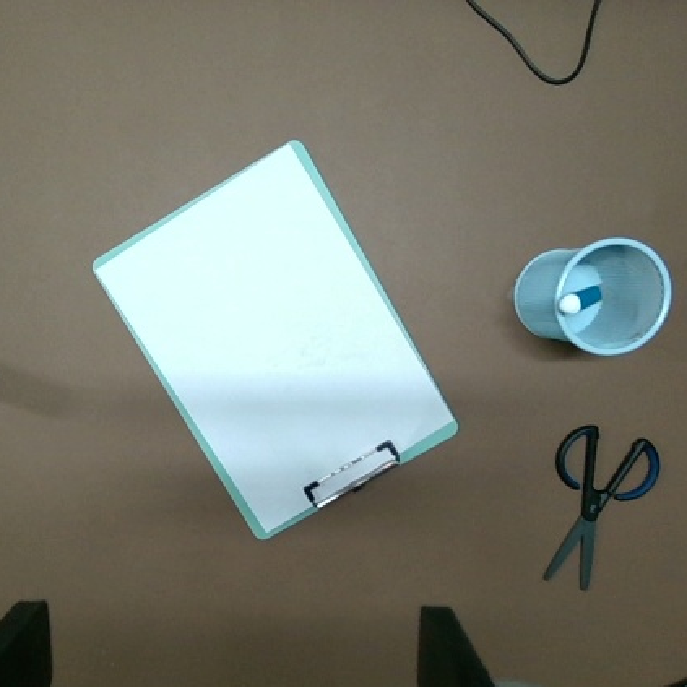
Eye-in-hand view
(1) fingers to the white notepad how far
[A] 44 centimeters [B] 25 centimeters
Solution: A
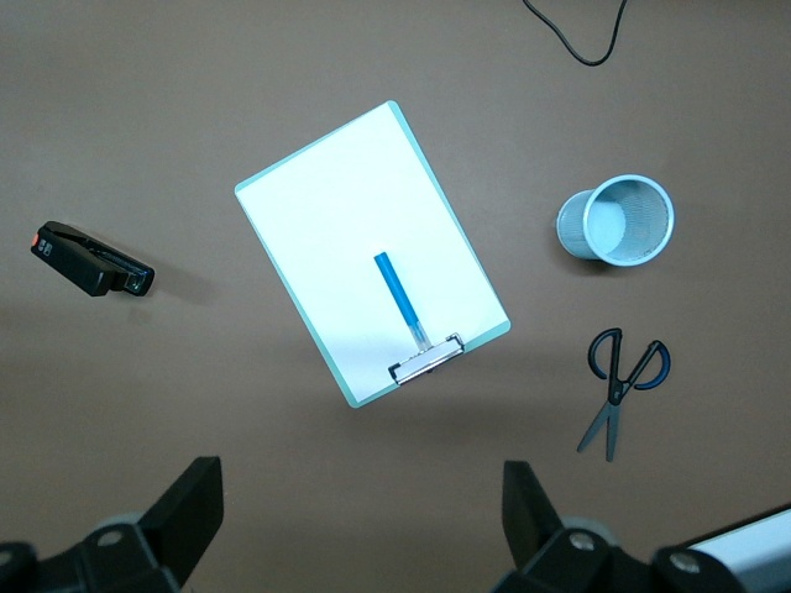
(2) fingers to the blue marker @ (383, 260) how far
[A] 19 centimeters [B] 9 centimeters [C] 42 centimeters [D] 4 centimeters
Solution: C
